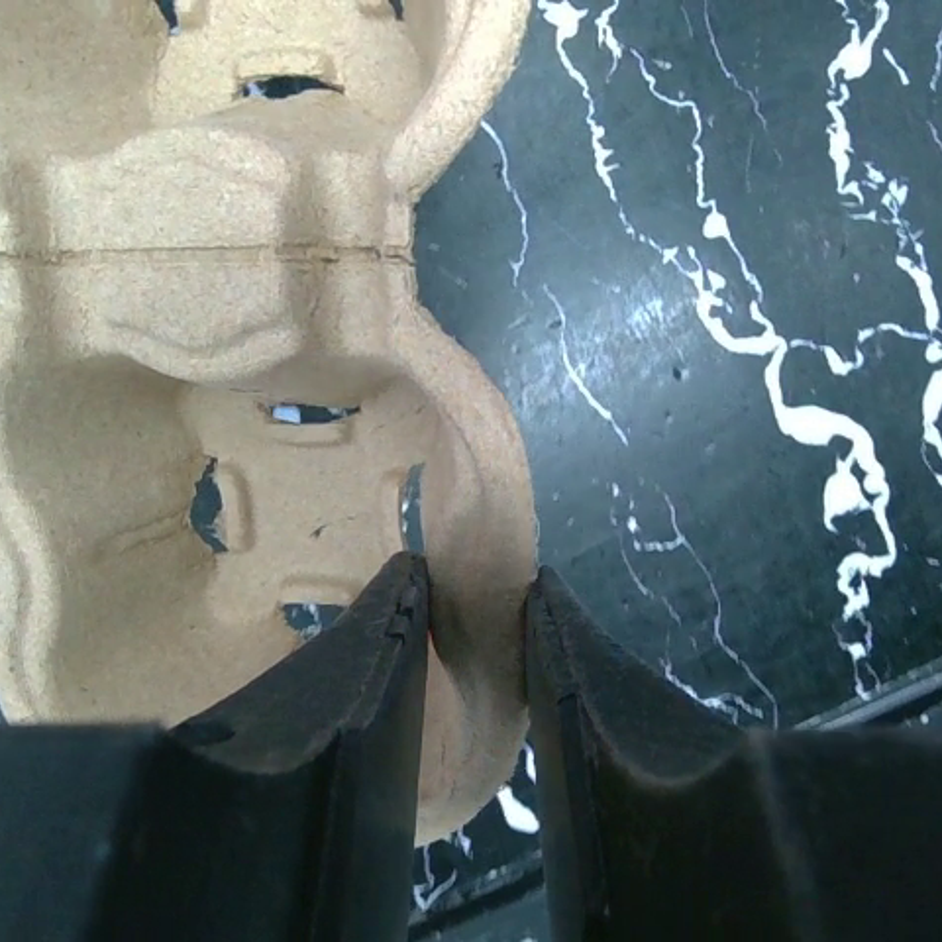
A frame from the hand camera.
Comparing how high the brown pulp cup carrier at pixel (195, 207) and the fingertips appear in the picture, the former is higher.
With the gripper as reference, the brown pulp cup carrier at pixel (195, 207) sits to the left.
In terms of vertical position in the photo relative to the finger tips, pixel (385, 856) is further down.
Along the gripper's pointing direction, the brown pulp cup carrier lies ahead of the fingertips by 3 cm.
